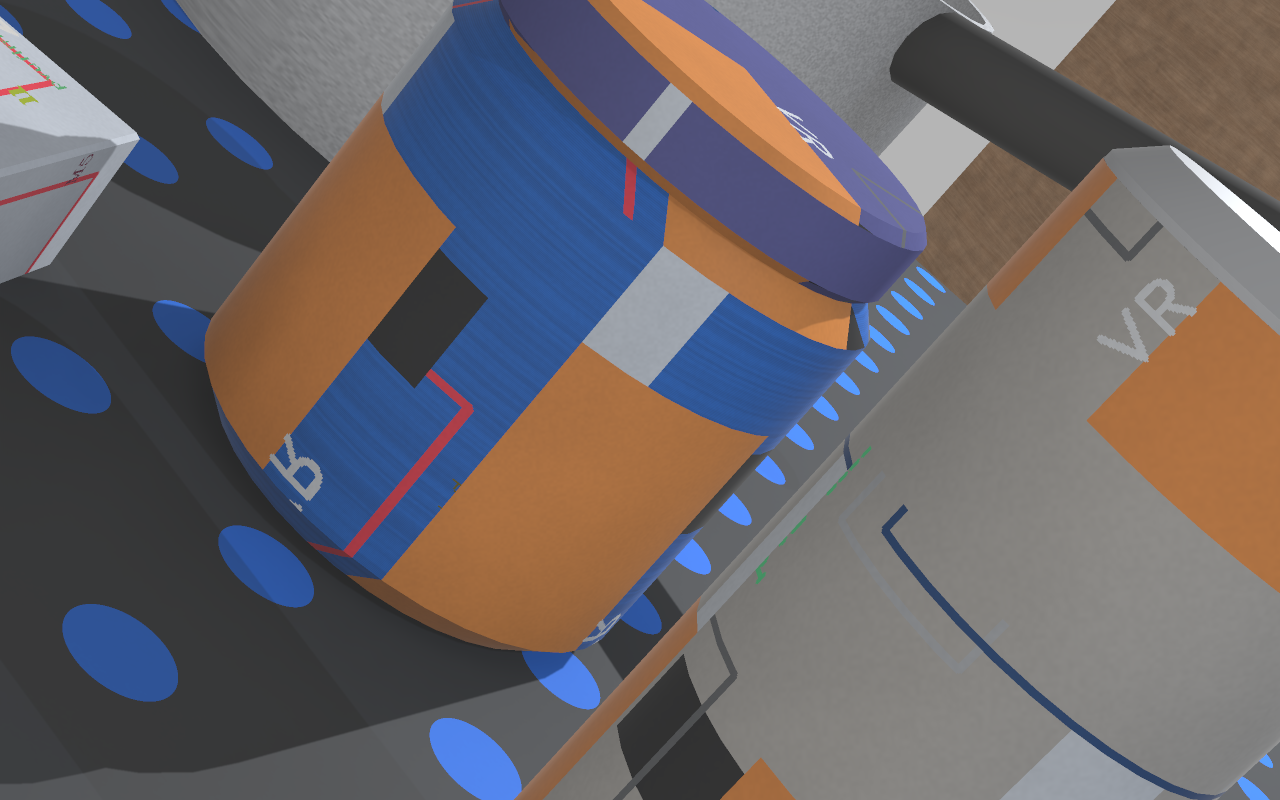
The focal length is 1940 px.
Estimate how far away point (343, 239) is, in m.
0.298
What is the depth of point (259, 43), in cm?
45.1
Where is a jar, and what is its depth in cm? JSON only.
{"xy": [553, 310], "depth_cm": 28.3}
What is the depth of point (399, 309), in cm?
29.0
